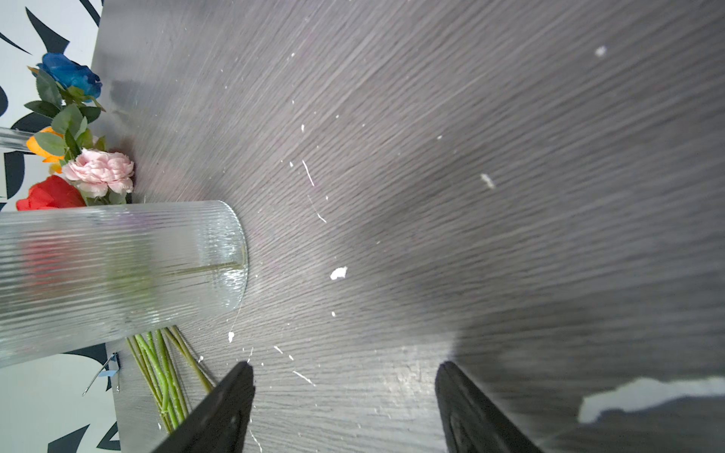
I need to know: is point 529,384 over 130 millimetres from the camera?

no

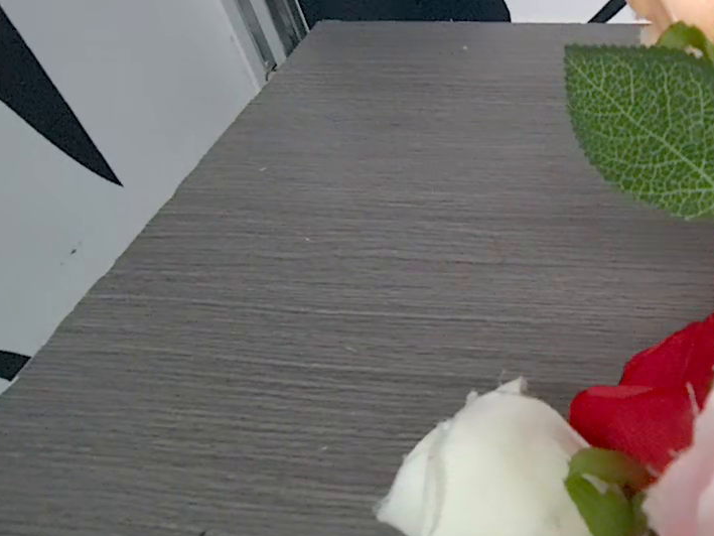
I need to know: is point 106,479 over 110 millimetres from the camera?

yes

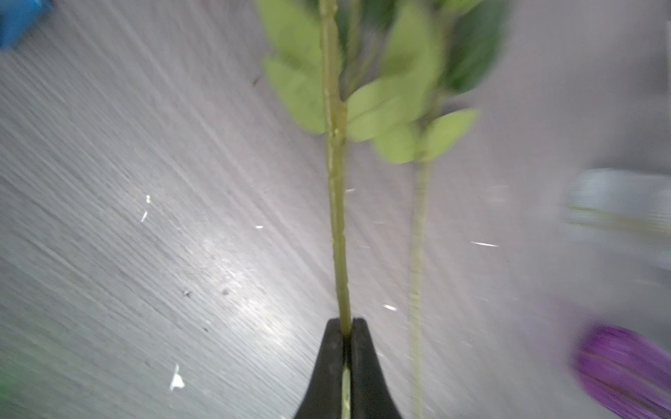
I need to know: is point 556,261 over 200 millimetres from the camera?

yes

